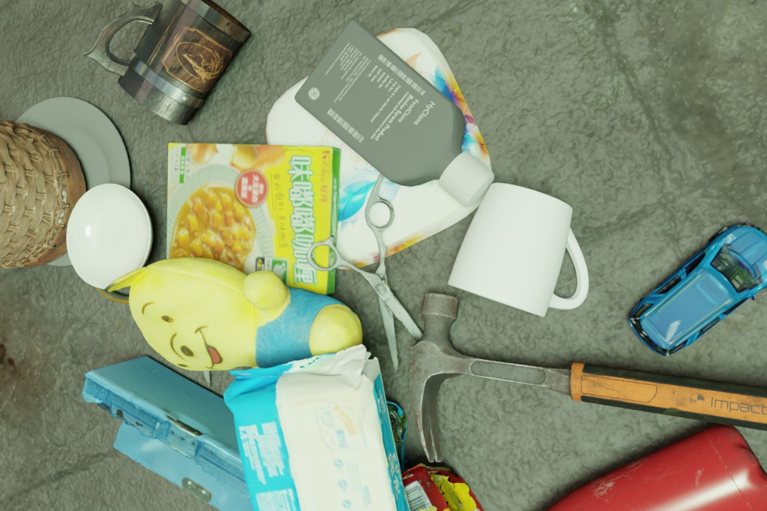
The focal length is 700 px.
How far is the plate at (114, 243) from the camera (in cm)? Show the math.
Endpoints: (105, 183), (105, 289)
Real size ≈ 10.5 cm
Apparent size = 289 - 183 = 106 px
Distance = focal length · real size / apparent size = 700 · 10.5 / 106 = 69.3 cm
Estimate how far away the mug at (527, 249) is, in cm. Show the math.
Endpoints: (460, 245), (588, 289)
Real size ≈ 10.9 cm
Apparent size = √((588 - 460)² + (289 - 245)²) = 135 px
Distance = focal length · real size / apparent size = 700 · 10.9 / 135 = 56.5 cm
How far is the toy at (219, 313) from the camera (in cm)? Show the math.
Endpoints: (131, 313), (357, 315)
Real size ≈ 19.7 cm
Apparent size = √((357 - 131)² + (315 - 313)²) = 226 px
Distance = focal length · real size / apparent size = 700 · 19.7 / 226 = 61.0 cm
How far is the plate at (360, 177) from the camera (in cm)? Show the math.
Endpoints: (305, 77), (406, 248)
Real size ≈ 17.9 cm
Apparent size = √((406 - 305)² + (248 - 77)²) = 199 px
Distance = focal length · real size / apparent size = 700 · 17.9 / 199 = 63.0 cm
